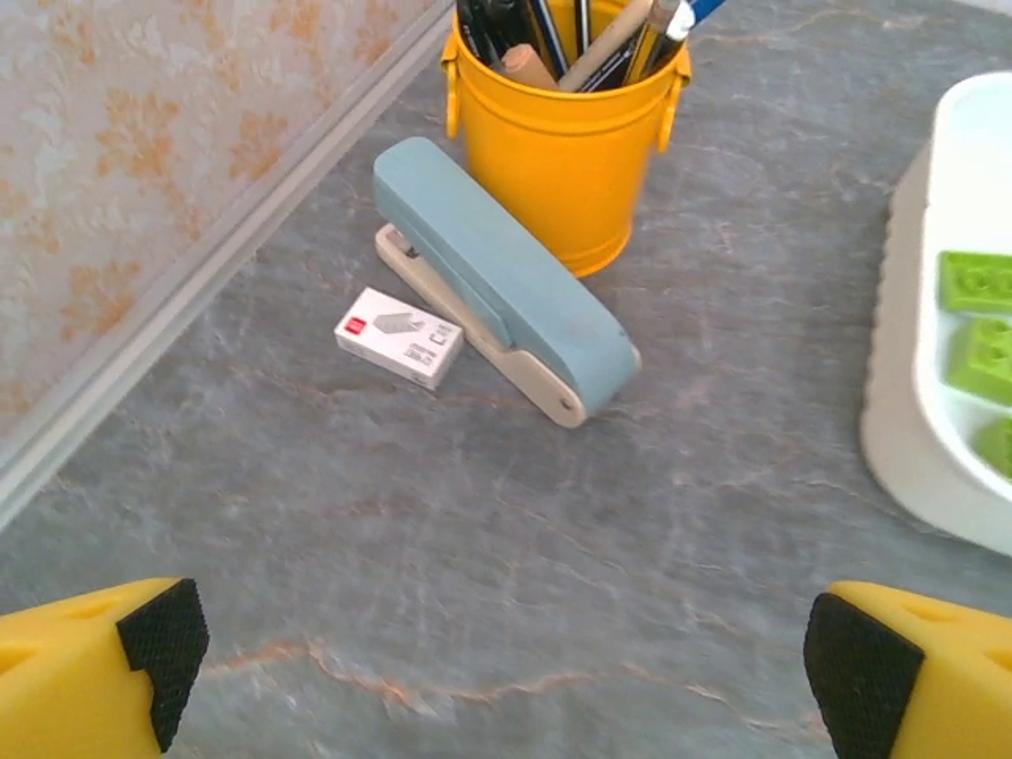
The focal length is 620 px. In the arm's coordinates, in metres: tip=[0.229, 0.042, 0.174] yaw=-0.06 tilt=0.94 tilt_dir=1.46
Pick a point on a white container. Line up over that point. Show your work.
White container: at (905, 404)
Where the gripper would land: (489, 672)
Gap right in the picture ≈ 0.162 m
Gap up in the picture ≈ 0.091 m
Picture right, in the arm's axes = (cos(yaw), sin(yaw)) = (cos(-0.06), sin(-0.06)) = (0.998, -0.060)
Picture up, in the arm's axes = (-sin(yaw), cos(yaw)) = (0.060, 0.998)
Move = gap right × picture right + gap up × picture up = 0.162 × (0.998, -0.060) + 0.091 × (0.060, 0.998) = (0.167, 0.081) m
Target = tip + move = (0.229, 0.042) + (0.167, 0.081) = (0.396, 0.123) m
Length of the move = √(0.167² + 0.081²) = 0.186 m
Lined up already (within 0.02 m)? 0.186 ≥ 0.02, so no
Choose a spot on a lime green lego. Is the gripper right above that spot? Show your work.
Lime green lego: at (974, 280)
Where the gripper would land: (489, 672)
Gap right in the picture ≈ 0.252 m
Gap up in the picture ≈ 0.181 m
Picture right, in the arm's axes = (cos(yaw), sin(yaw)) = (cos(-0.06), sin(-0.06)) = (0.998, -0.060)
Picture up, in the arm's axes = (-sin(yaw), cos(yaw)) = (0.060, 0.998)
Move = gap right × picture right + gap up × picture up = 0.252 × (0.998, -0.060) + 0.181 × (0.060, 0.998) = (0.262, 0.166) m
Target = tip + move = (0.229, 0.042) + (0.262, 0.166) = (0.491, 0.208) m
Length of the move = √(0.262² + 0.166²) = 0.310 m
Lined up (within 0.02 m)? 0.310 ≥ 0.02, so no
